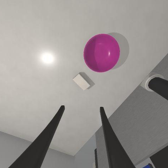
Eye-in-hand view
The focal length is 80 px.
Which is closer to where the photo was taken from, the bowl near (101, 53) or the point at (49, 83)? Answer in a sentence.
The bowl near (101, 53) is closest.
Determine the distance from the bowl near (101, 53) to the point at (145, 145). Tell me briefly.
approx 58.1 cm
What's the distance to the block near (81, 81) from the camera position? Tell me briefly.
Around 37.3 cm.
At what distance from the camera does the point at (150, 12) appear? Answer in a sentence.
I'd estimate 28.7 cm.
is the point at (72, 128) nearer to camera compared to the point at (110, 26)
no
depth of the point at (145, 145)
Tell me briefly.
About 45.6 cm.
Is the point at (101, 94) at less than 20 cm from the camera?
no
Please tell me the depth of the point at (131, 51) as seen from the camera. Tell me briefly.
Close to 34.0 cm.
